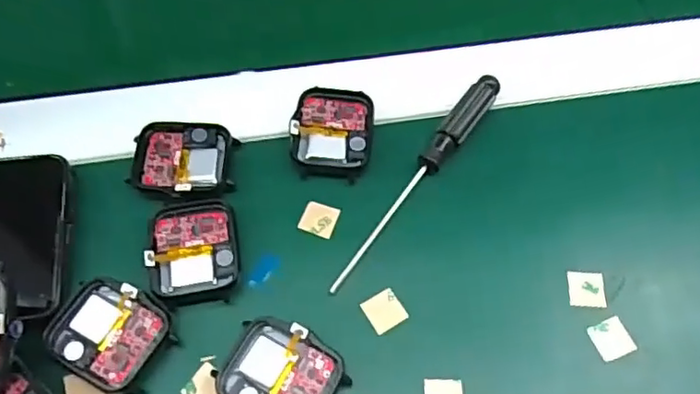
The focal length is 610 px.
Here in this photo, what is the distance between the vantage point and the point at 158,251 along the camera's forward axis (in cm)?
26.1

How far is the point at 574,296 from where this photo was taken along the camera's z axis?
0.866 ft

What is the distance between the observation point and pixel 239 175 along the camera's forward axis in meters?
0.28

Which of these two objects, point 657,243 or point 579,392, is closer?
point 579,392

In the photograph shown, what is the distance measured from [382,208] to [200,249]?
3.27 inches

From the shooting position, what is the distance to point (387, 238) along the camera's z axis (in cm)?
27.5

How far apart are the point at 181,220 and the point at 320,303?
0.233 feet

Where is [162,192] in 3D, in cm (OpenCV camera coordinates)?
(-8.4, -0.2, 27.4)

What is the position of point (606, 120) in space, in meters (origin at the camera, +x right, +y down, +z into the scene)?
(0.131, -0.039, 0.313)

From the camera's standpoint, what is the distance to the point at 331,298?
26.0cm

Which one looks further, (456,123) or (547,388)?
(456,123)

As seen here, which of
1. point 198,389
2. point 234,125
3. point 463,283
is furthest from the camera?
point 234,125

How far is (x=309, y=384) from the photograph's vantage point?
0.24 meters

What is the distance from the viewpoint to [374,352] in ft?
0.83

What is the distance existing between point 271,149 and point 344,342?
0.10 m

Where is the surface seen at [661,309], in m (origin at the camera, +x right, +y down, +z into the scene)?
(0.135, 0.049, 0.265)

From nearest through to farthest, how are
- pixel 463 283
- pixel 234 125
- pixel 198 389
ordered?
pixel 198 389 → pixel 463 283 → pixel 234 125

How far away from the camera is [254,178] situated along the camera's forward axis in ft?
0.93

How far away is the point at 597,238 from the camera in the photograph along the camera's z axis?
28.1 cm

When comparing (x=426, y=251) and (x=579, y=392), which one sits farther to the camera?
(x=426, y=251)

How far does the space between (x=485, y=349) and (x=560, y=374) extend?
0.03 meters

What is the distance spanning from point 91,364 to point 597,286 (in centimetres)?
21.2
